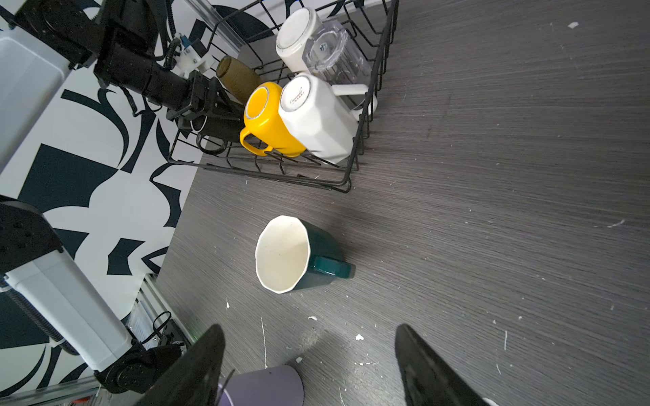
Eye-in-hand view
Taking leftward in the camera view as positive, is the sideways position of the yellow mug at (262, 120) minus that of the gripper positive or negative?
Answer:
positive
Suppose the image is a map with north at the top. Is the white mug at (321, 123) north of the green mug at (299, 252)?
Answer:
yes
